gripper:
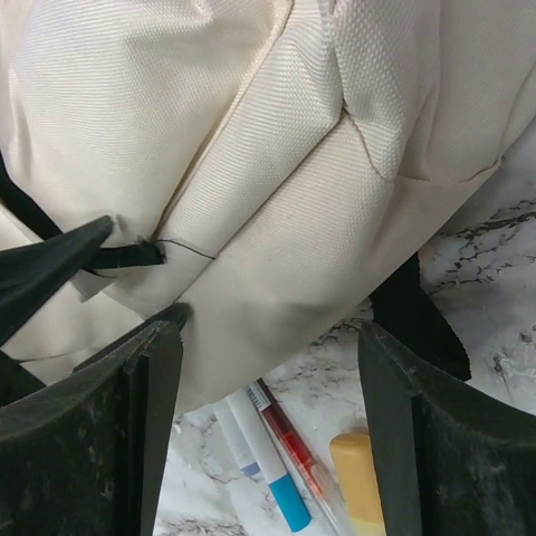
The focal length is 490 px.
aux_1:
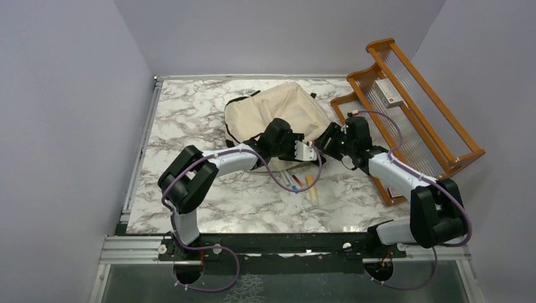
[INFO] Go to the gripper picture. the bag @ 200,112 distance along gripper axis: 5.4 centimetres.
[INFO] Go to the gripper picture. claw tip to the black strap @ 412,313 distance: 7.7 centimetres.
